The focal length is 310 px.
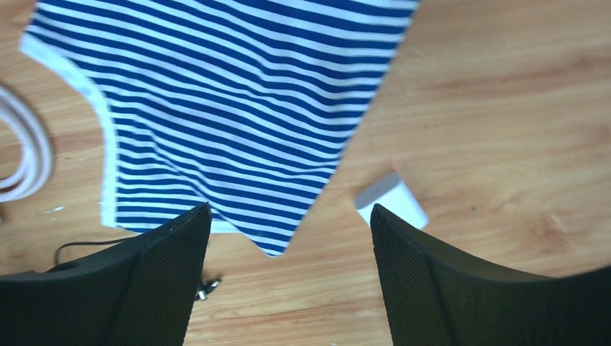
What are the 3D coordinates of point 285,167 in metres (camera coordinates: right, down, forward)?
(-0.013, -0.003, 0.238)

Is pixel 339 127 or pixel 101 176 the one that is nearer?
pixel 339 127

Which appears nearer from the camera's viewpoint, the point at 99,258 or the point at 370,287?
the point at 99,258

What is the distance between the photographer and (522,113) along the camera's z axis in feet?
0.783

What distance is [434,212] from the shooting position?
0.267m

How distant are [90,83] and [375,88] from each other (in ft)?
0.678

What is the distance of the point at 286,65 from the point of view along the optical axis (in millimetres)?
198

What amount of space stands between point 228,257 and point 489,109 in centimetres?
25.2

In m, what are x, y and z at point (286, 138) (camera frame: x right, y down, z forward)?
(-0.012, -0.024, 0.228)

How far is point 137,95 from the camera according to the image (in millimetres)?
229

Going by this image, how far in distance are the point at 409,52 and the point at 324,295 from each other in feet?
0.736

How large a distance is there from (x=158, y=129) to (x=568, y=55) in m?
0.308

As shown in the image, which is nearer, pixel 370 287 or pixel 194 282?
pixel 194 282

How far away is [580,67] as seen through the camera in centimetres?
22.7

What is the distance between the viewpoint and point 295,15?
18.5 centimetres

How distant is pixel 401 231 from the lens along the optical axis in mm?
107

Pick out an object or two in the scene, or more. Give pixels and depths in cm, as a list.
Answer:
- striped cloth (238, 86): 21.5 cm

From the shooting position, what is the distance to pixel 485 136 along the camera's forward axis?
9.64 inches
